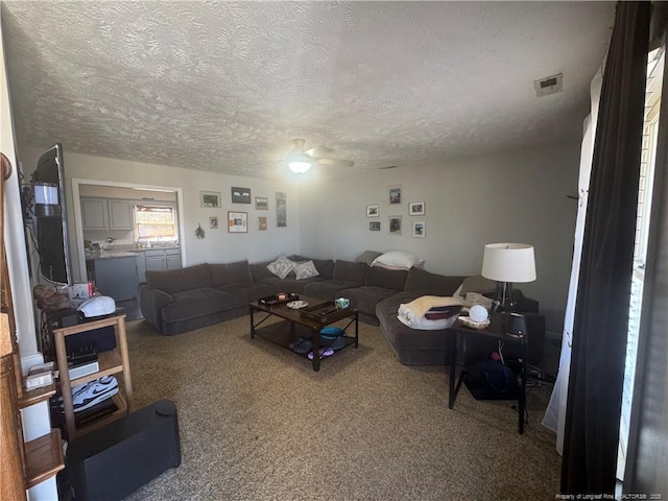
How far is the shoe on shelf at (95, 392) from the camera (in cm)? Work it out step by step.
Edge pixels: (72, 402), (118, 384)
True span ≈ 33.4 cm
Span in pixels = √((118 − 72)² + (402 − 384)²) = 49 px
Focal length ≈ 270 px
Depth = focal length × true span ÷ span in pixels = 270 × 33.4 ÷ 49 = 184.0 cm
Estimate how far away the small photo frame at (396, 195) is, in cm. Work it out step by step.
Edge pixels: (395, 186), (395, 204)
True span ≈ 31.0 cm
Span in pixels = 204 − 186 = 18 px
Depth = focal length × true span ÷ span in pixels = 270 × 31.0 ÷ 18 = 465.0 cm
